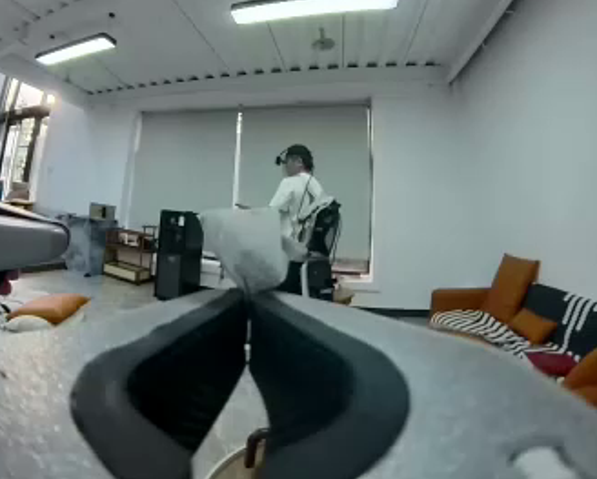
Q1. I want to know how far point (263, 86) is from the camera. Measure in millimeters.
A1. 3304 mm

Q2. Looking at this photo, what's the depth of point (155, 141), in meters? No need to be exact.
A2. 3.84 m

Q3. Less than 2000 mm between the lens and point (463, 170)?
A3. no

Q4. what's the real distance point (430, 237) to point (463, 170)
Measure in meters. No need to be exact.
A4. 0.91 m

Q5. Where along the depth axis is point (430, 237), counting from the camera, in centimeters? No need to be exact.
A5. 338 cm

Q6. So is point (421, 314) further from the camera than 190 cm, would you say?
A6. yes

